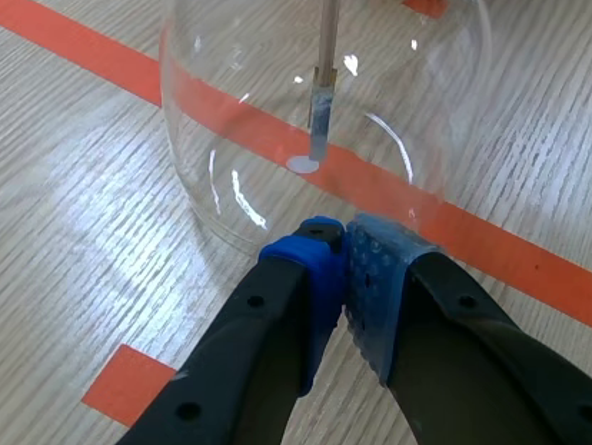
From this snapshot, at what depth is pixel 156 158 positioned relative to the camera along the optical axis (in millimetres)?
208

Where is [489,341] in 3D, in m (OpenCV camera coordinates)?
(0.031, 0.019, 0.090)

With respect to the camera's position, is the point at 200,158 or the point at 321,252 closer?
the point at 321,252

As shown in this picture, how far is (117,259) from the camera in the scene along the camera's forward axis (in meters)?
0.186

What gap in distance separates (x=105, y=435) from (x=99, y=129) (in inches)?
4.42

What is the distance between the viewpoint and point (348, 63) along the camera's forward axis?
0.779 ft

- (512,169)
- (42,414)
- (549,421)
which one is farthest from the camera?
(512,169)

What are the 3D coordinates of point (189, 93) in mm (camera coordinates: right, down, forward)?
(-42, -51, 224)

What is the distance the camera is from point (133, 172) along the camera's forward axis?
204mm

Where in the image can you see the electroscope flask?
[326, 93]

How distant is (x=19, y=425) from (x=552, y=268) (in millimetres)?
174

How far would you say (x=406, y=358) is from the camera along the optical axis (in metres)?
0.119

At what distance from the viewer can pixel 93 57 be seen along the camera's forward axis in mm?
232

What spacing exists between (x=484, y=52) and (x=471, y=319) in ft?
0.599

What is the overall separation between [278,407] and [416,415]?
3.1cm

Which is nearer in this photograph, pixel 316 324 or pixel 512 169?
pixel 316 324

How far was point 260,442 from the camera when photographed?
0.301 ft

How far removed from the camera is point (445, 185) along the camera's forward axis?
207 millimetres
